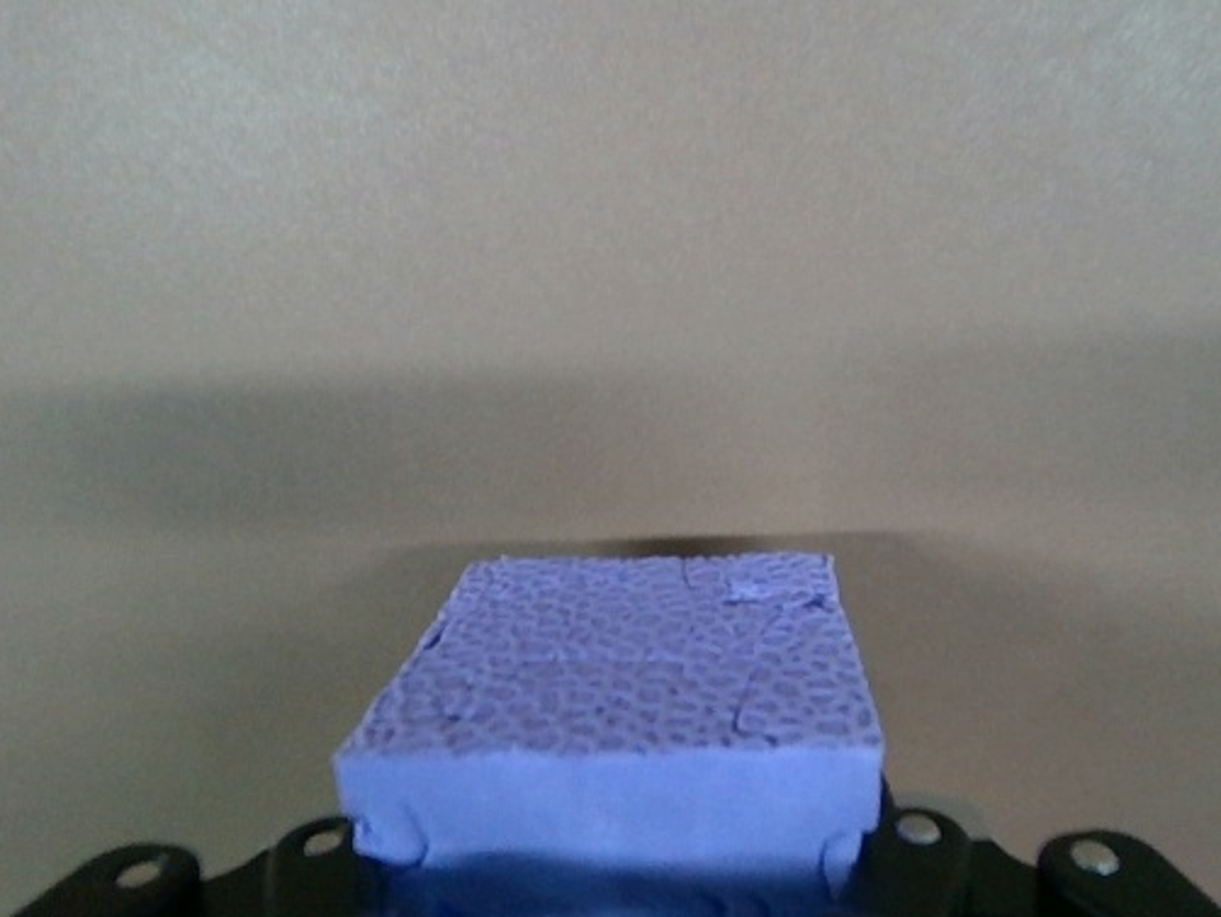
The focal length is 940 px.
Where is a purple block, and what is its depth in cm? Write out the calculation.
Pixel: (638, 716)
Edges: (366, 716), (874, 716)
Apparent size = 874 − 366 = 508 px
Physical size ≈ 6.2 cm
Distance = focal length × physical size ÷ apparent size = 940 × 6.2 ÷ 508 = 11.5 cm
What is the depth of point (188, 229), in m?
0.191
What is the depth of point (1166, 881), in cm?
10.1
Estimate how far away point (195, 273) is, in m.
0.193
